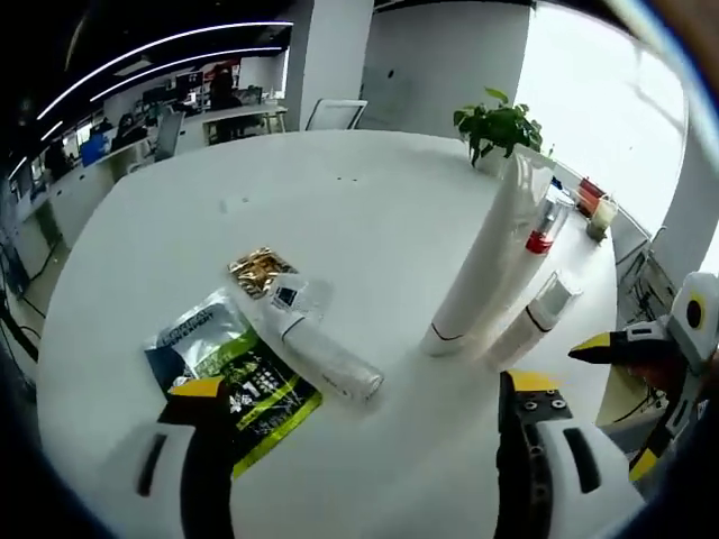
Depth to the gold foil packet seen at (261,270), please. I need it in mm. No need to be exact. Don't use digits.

two hundred fifty-nine millimetres

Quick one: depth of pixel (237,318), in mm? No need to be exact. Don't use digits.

two hundred seven millimetres

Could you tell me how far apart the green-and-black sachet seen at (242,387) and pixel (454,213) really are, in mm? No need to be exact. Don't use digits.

four hundred forty-five millimetres

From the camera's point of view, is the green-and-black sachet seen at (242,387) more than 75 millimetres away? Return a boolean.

true

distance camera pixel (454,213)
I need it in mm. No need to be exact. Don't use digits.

four hundred thirty-seven millimetres

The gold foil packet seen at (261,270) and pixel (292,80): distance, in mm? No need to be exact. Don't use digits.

two thousand nine hundred seven millimetres

